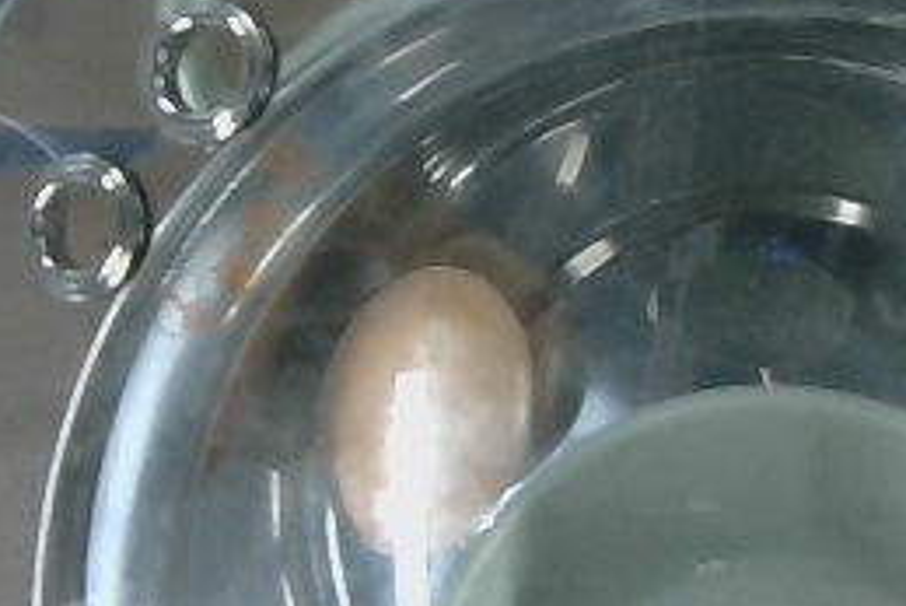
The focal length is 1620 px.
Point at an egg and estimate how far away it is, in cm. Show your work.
Position in the image: (432, 373)
Edges: (430, 267), (430, 551)
Apparent span = 551 - 267 = 284 px
True span ≈ 5.1 cm
Depth = focal length × true span / apparent span = 1620 × 5.1 / 284 = 29.1 cm
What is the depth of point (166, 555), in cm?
25.4
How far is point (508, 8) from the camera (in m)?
0.252
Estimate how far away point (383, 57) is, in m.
0.251
